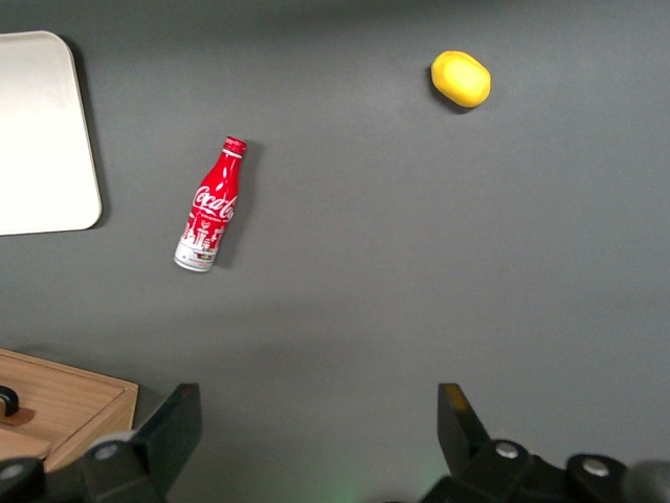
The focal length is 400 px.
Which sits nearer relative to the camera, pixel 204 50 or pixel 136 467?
pixel 136 467

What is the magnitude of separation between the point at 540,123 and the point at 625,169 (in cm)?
14.3

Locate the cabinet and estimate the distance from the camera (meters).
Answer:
(64,403), 0.563 meters

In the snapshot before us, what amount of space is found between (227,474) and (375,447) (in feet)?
0.835

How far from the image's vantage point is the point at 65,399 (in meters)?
0.572

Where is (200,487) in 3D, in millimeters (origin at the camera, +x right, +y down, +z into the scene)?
(-239, 404, 685)

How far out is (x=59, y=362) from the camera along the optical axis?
25.14 inches

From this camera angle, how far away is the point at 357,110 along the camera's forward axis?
562 mm

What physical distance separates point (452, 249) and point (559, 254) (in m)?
0.161

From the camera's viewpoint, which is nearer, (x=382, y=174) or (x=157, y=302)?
(x=382, y=174)

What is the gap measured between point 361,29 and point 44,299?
0.617 meters

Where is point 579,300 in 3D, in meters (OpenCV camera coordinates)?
(0.367, 0.074, 0.614)

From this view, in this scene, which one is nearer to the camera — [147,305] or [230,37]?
[230,37]

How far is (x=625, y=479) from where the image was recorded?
0.085 metres

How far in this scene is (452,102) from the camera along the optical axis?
558 millimetres

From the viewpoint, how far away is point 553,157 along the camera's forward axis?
572 millimetres

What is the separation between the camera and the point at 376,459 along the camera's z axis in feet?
2.204

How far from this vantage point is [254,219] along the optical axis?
0.592m
